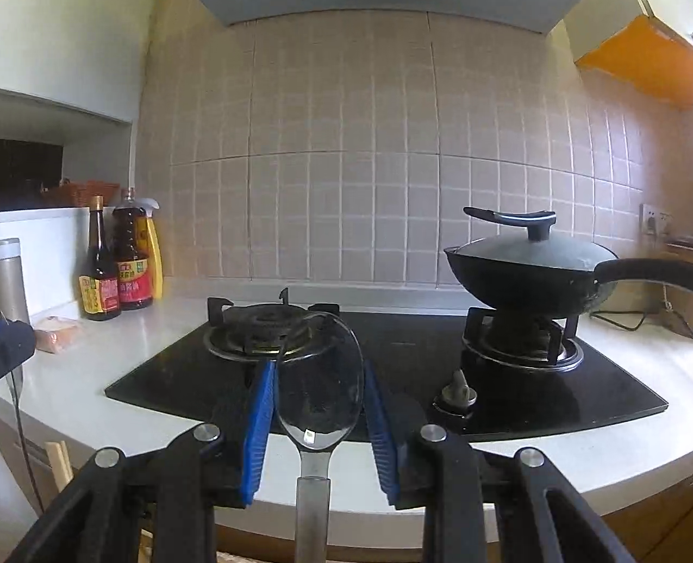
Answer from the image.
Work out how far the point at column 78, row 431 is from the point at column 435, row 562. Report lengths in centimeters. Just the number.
36.0

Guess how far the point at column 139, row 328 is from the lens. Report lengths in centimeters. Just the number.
55.0

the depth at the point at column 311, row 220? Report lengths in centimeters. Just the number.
76.0

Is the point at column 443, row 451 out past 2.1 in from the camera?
yes

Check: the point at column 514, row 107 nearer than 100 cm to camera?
yes

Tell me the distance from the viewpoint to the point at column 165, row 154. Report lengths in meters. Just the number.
0.753

